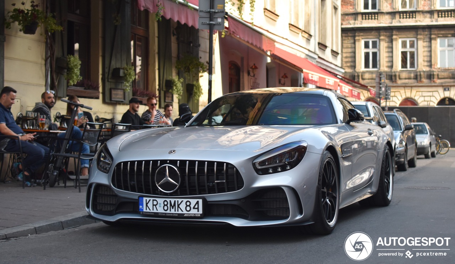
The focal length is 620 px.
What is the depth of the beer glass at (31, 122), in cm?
997.7
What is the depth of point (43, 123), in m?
9.672
